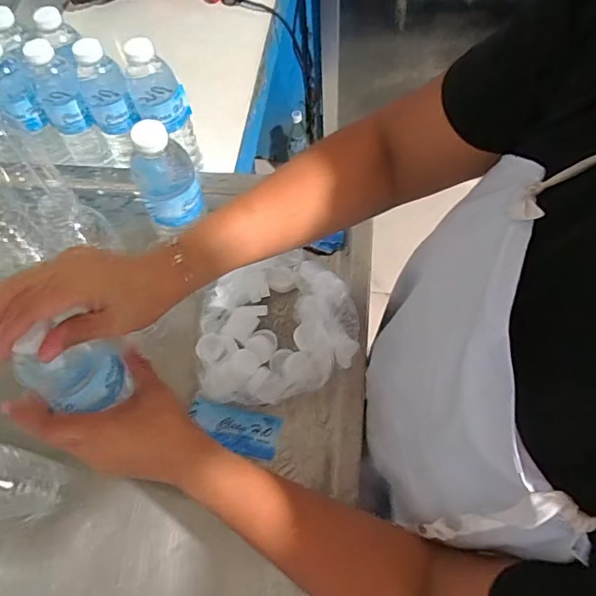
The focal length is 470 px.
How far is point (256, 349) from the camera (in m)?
0.514
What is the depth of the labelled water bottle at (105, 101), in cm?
62.2
